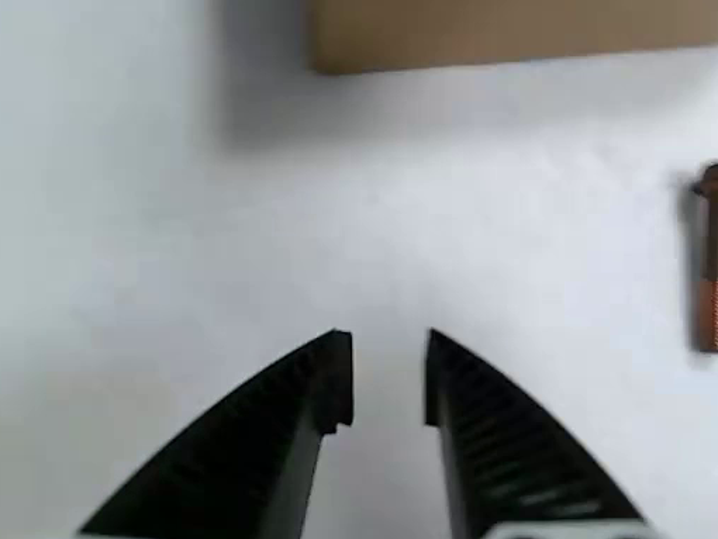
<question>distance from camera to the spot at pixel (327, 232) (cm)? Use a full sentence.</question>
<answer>In camera coordinates, the spot at pixel (327, 232) has a depth of 23.3 cm.</answer>
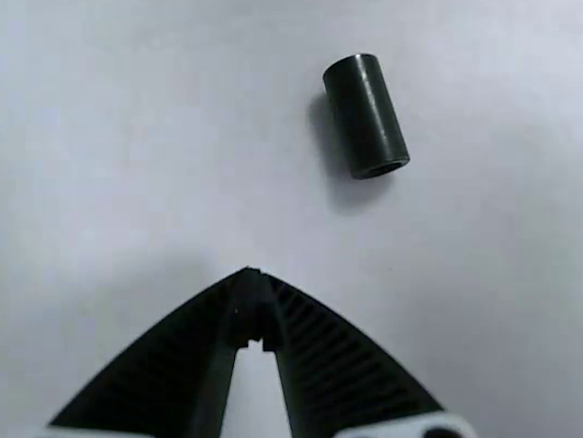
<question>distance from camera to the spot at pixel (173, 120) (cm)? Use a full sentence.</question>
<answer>In camera coordinates, the spot at pixel (173, 120) has a depth of 16.4 cm.</answer>
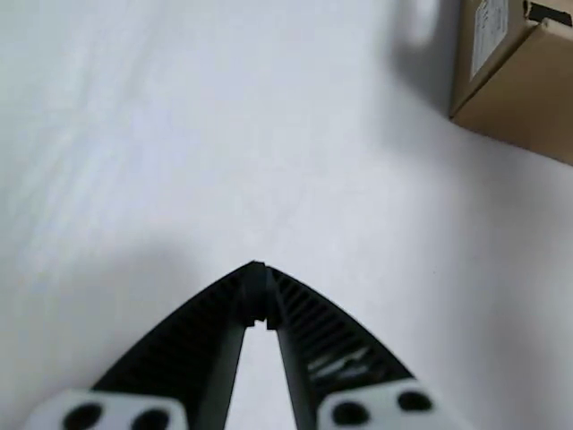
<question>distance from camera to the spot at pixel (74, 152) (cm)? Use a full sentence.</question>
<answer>In camera coordinates, the spot at pixel (74, 152) has a depth of 17.3 cm.</answer>
